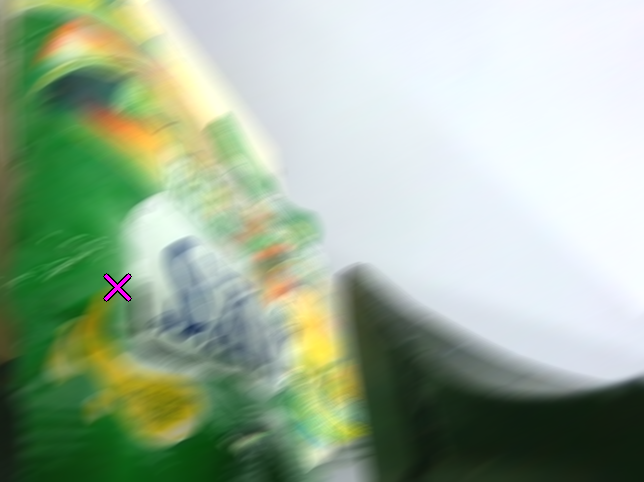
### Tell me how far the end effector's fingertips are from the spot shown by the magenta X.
0.077 m.

